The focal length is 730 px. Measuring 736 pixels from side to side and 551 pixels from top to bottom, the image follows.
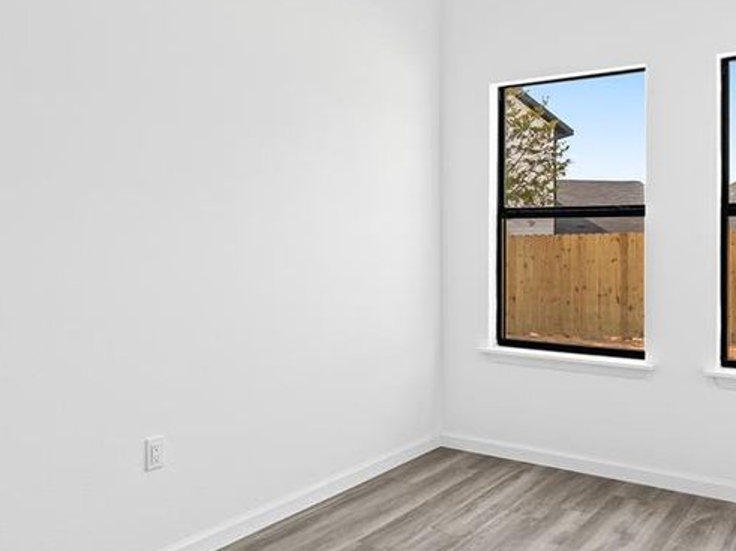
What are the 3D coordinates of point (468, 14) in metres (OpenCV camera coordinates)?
(0.58, -1.50, 4.06)

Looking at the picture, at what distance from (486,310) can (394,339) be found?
0.57 metres

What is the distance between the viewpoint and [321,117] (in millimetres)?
3387

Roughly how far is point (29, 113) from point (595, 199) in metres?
2.66

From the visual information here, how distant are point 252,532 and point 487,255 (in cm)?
188

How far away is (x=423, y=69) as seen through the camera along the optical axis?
4039 mm

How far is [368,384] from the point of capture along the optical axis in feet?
12.2

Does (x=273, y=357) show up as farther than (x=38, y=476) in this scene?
Yes

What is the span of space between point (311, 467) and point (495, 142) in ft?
6.58

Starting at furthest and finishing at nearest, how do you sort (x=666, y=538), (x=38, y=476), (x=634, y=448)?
(x=634, y=448) → (x=666, y=538) → (x=38, y=476)

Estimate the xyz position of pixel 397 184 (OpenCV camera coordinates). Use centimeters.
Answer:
(17, -49, 388)

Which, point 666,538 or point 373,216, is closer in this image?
point 666,538

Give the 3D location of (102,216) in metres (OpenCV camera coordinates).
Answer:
(-0.88, -0.21, 2.57)

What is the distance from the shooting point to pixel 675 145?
3343 mm

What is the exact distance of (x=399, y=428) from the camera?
3954 millimetres

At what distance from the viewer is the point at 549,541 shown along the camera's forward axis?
2.92 m

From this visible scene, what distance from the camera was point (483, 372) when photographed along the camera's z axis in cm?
410

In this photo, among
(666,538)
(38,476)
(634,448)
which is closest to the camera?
(38,476)

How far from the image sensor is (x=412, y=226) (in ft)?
13.1

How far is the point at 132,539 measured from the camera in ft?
8.90

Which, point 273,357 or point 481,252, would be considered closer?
point 273,357

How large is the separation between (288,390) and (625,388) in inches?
65.5

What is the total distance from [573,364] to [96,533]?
2.31 meters
